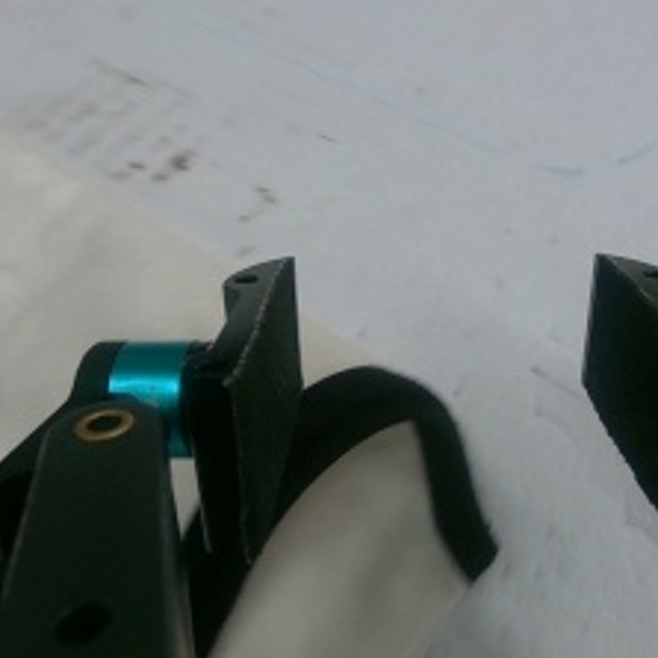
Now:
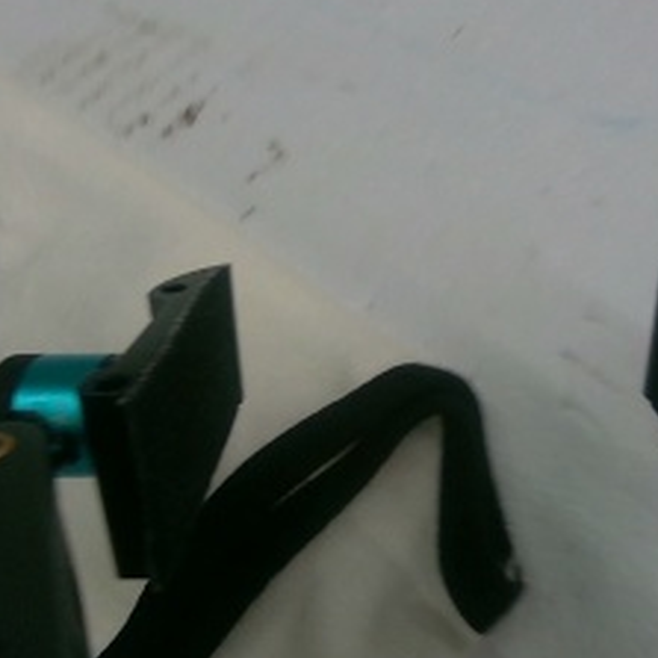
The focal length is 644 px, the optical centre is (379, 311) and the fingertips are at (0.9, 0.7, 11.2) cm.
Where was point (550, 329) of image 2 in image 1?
[520, 349]
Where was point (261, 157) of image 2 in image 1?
[250, 202]
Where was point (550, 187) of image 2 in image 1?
[511, 227]
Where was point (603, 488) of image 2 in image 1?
[572, 480]
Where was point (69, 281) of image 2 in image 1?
[72, 313]
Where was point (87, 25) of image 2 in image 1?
[72, 77]
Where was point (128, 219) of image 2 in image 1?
[127, 257]
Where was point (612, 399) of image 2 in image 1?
[575, 406]
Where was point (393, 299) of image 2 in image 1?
[382, 327]
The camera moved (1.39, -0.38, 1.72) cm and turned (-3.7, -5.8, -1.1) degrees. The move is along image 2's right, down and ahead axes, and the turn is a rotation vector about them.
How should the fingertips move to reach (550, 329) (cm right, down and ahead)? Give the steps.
In image 1: (520, 349)
Lens distortion: small
Corrected for the turn = (520, 349) rotated by (3.7, 5.8, 1.1) degrees = (589, 311)
Parallax in x = 589 − 550 = 39 px
Pixels from centre = 589 − 379 = 210 px
Depth = (focal length × move right − pixels from centre × move ahead) / parallax = (644 × 1.39 − 210 × 1.72) / 39 = (895.16 − 361.2) / 39 = 533.96 / 39 = 13.7 cm
Right of the camera = (x − centre x) × depth / focal length = (550 − 379) × 13.7 / 644 = 3.6 cm
Down from the camera = (y − centre y) × depth / focal length = (329 − 311) × 13.7 / 644 = 0.4 cm
Offset = (right, down, depth) − fingertips = (3.6, 0.4, 13.7) − (0.9, 0.7, 11.2) = (2.7, -0.3, 2.5) cm
Between the fingers? no
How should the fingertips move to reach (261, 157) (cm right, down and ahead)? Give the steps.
In image 1: (250, 202)
Lens distortion: small
Corrected for the turn = (250, 202) rotated by (3.7, 5.8, 1.1) degrees = (318, 159)
Parallax in x = 318 − 261 = 57 px
Pixels from centre = 318 − 379 = -61 px
Depth = (focal length × move right − pixels from centre × move ahead) / parallax = (644 × 1.39 − (-61) × 1.72) / 57 = (895.16 − (-104.92)) / 57 = 1000.08 / 57 = 17.5 cm
Right of the camera = (x − centre x) × depth / focal length = (261 − 379) × 17.5 / 644 = -3.2 cm
Down from the camera = (y − centre y) × depth / focal length = (157 − 311) × 17.5 / 644 = -4.2 cm
Offset = (right, down, depth) − fingertips = (-3.2, -4.2, 17.5) − (0.9, 0.7, 11.2) = (-4.1, -4.9, 6.3) cm
Between the fingers? no
